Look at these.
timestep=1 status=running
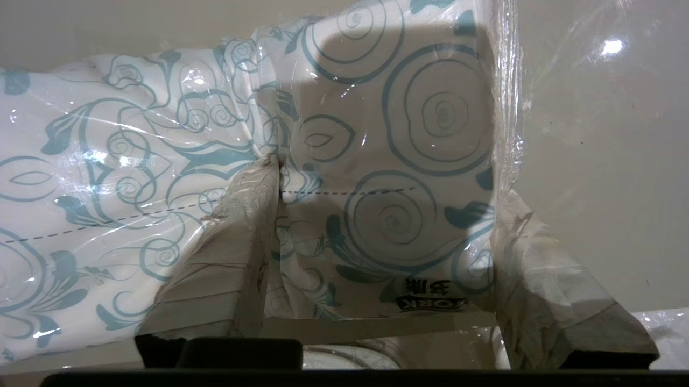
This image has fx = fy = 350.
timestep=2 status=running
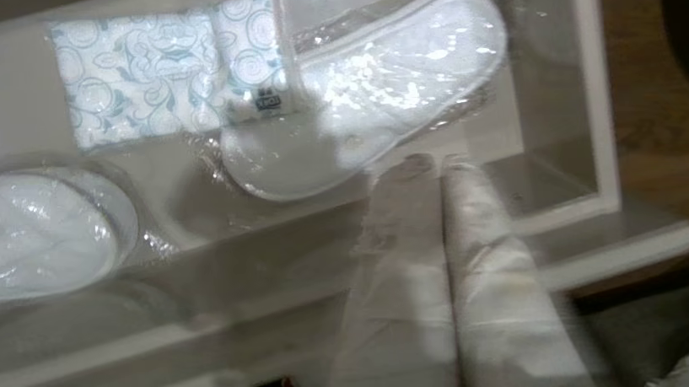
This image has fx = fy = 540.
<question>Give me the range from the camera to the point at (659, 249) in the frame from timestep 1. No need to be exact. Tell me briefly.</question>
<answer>263 mm or so.</answer>
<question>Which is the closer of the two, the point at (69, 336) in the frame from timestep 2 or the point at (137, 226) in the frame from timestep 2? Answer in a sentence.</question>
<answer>Pretty sure it's the point at (69, 336) in the frame from timestep 2.</answer>
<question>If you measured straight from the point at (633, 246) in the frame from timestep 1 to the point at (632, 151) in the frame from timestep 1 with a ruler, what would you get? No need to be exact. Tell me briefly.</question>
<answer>~73 mm</answer>
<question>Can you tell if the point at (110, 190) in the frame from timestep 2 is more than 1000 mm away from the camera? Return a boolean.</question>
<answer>false</answer>
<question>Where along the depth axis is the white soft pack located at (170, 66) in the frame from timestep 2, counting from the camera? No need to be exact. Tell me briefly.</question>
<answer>Roughly 407 mm.</answer>
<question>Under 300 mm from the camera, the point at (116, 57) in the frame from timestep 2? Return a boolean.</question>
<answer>false</answer>
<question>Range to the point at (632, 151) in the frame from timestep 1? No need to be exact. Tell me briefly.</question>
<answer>Estimated at 267 mm.</answer>
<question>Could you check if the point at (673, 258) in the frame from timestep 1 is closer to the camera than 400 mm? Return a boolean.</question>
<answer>true</answer>
